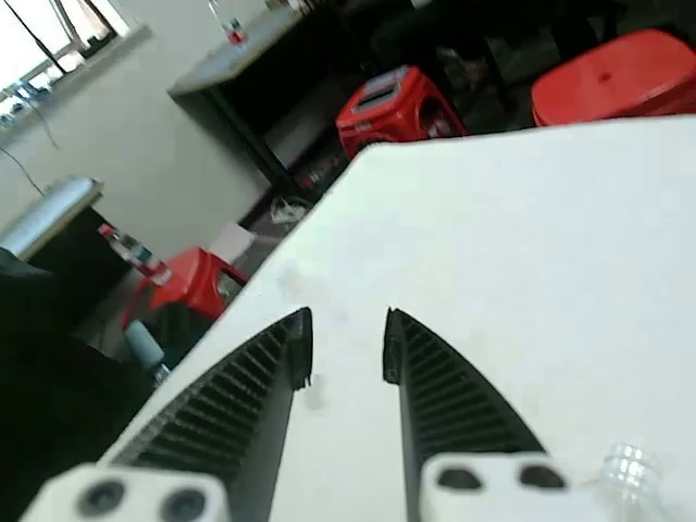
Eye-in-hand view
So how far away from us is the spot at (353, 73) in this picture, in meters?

2.174 m

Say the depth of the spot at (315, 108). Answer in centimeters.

227.7 cm

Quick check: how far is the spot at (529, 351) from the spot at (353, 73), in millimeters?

2087 mm

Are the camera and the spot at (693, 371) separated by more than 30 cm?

no

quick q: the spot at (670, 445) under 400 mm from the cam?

yes

